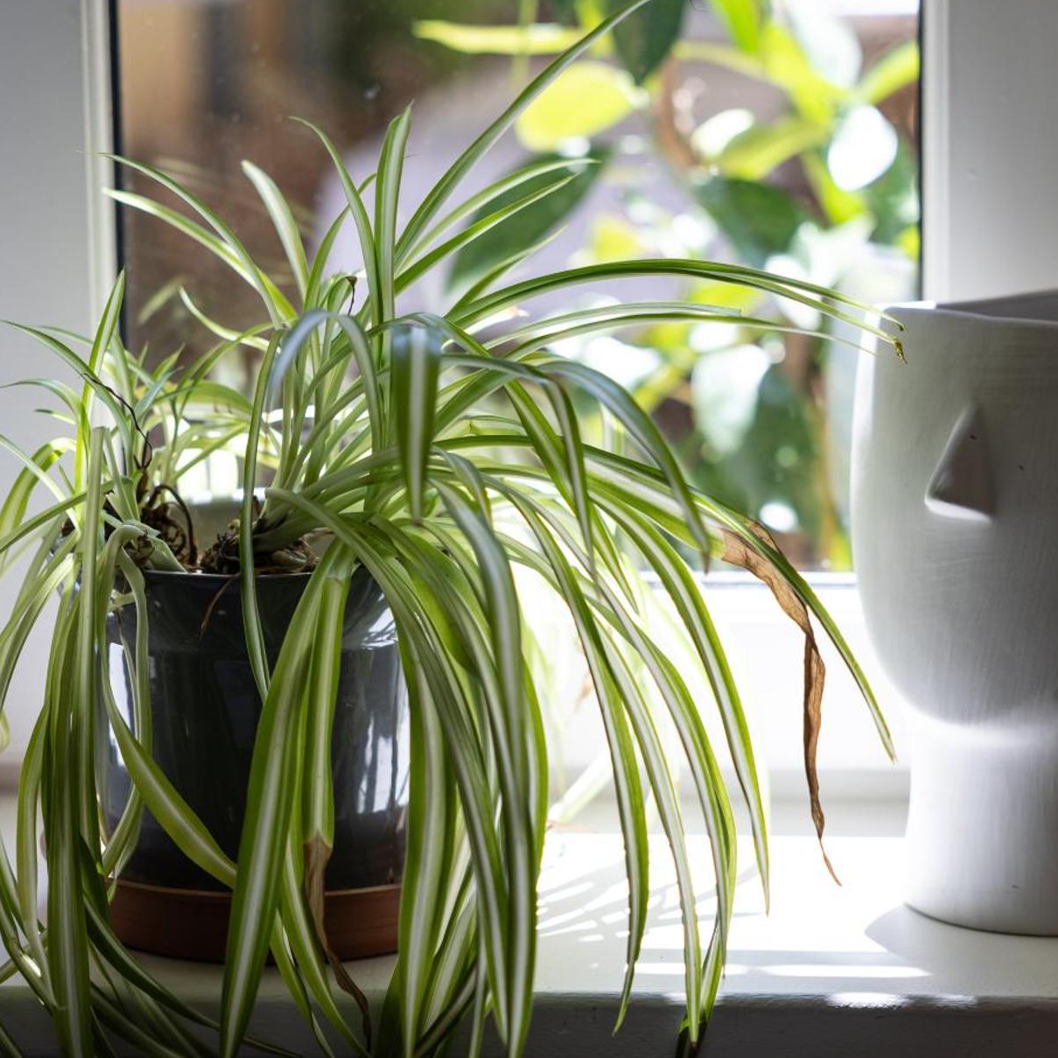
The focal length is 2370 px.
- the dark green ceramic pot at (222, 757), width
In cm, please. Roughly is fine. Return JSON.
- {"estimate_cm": 10}
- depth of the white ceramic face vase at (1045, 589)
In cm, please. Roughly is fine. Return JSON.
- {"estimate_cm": 75}
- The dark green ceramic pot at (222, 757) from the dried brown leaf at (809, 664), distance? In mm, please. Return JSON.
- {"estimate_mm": 186}
